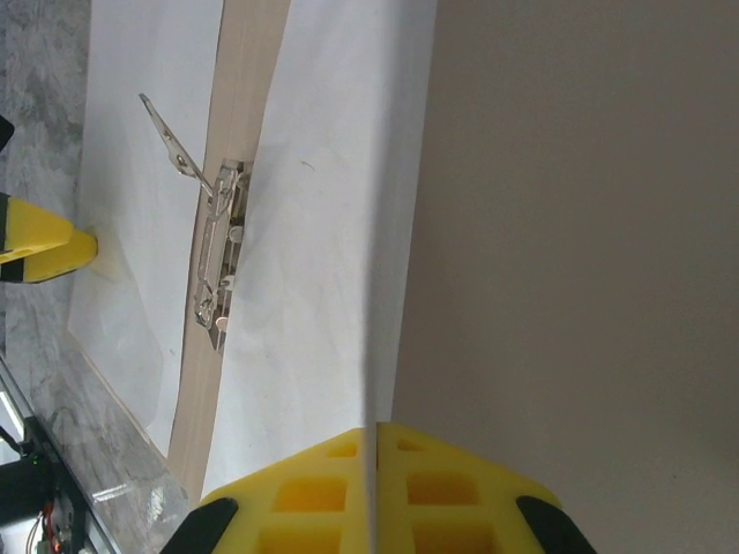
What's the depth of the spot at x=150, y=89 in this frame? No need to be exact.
29 cm
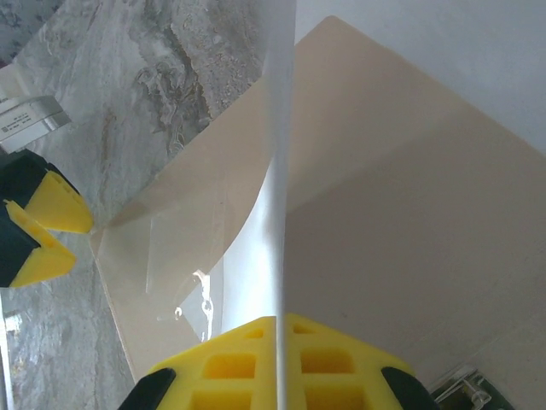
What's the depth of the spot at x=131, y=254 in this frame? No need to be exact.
30 cm
